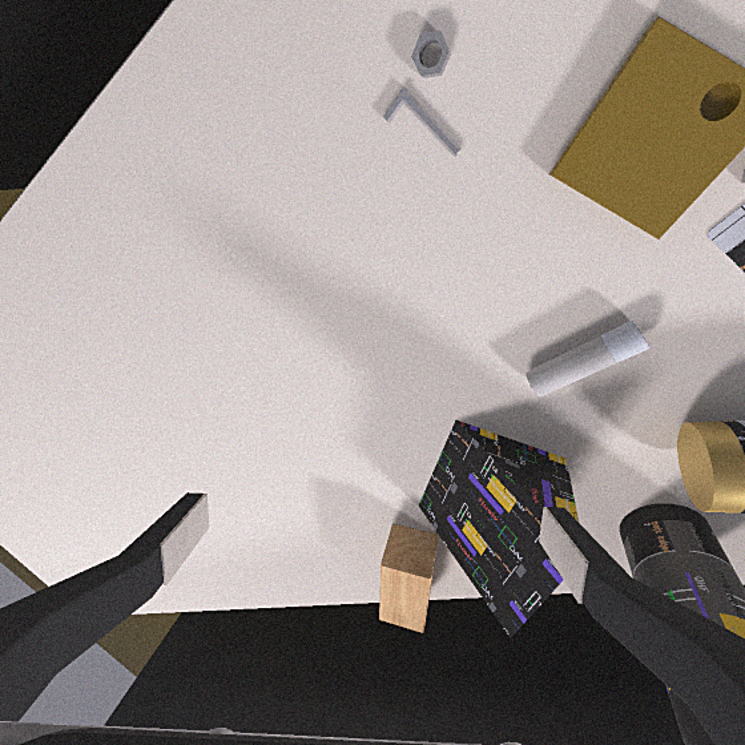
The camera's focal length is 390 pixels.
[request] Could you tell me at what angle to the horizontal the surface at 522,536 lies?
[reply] 44°
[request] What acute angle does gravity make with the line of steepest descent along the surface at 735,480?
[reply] 66°
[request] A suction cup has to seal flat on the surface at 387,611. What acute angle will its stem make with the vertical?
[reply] 1°
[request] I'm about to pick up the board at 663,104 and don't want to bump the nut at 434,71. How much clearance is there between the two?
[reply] 3 inches
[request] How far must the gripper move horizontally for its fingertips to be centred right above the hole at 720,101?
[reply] 6 inches
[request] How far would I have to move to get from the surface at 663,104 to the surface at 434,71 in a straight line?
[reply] 4 inches
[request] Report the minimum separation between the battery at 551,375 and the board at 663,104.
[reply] 2 inches
